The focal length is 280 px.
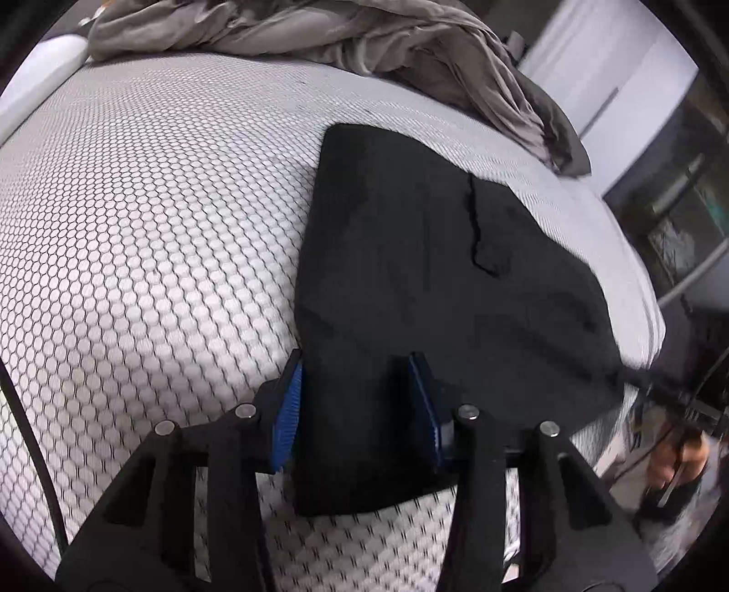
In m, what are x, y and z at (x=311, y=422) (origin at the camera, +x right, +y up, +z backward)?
(-0.018, -0.052, -0.102)

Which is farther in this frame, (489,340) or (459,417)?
(489,340)

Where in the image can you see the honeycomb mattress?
(136, 237)

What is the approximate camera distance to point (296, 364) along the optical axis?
104 millimetres

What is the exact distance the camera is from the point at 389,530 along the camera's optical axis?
0.294 ft

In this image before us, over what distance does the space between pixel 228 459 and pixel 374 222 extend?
0.13 m

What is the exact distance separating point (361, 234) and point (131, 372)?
133 mm

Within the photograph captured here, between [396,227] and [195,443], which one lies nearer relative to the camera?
[195,443]

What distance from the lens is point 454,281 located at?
6.00 inches

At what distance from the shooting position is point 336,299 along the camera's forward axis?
126 millimetres

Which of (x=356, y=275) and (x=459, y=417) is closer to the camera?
(x=459, y=417)

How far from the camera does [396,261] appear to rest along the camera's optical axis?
0.14 metres

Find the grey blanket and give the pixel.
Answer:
(318,41)

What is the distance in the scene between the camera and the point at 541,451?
0.05 meters

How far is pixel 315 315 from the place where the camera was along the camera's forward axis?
121 millimetres

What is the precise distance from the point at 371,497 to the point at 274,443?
59 mm

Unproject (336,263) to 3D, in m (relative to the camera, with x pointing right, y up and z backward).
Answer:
(-0.010, 0.014, -0.134)

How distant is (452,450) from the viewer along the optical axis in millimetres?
62

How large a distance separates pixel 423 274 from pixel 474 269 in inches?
1.59
